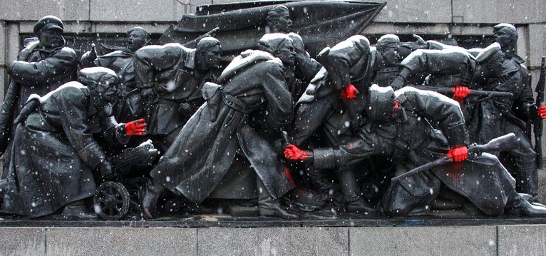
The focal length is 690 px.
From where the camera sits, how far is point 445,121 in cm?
830

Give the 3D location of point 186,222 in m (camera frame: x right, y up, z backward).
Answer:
(-1.02, -1.11, -8.20)

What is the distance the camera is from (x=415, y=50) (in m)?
10.0

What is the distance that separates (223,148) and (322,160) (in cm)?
122

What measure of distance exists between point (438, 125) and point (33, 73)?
17.8ft

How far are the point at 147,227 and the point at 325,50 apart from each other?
300 centimetres

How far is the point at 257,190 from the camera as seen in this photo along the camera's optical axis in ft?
28.3

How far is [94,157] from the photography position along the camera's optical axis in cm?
842

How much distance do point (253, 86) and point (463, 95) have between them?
9.41 ft

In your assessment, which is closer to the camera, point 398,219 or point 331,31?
point 398,219

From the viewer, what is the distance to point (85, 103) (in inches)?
336

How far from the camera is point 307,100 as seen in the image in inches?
342

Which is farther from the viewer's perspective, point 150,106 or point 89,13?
point 89,13

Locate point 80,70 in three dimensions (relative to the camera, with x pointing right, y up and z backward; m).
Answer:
(-2.51, 0.76, -9.07)

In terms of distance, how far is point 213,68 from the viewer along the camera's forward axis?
9287 mm

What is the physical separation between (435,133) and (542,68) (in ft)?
8.02

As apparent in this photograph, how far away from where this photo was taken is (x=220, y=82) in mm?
8592

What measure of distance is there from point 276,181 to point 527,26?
5450mm

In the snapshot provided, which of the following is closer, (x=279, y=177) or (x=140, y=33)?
(x=279, y=177)

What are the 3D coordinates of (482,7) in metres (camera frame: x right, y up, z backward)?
(3.35, 1.93, -11.14)

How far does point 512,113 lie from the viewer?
32.3 ft
